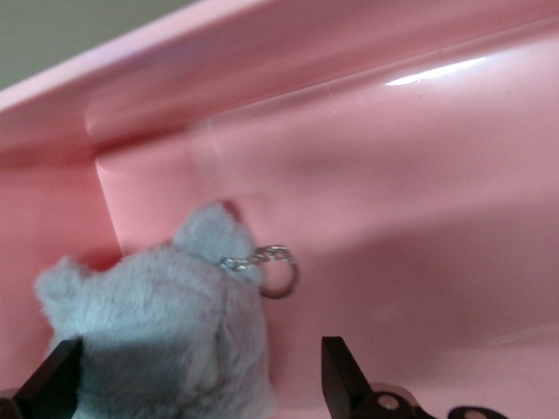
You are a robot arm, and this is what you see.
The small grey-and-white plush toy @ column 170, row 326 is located 2.7 centimeters from the end effector's fingertips.
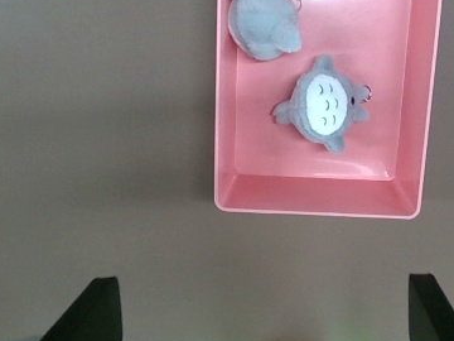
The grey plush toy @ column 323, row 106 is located 41.6 centimeters from the end effector's fingertips.
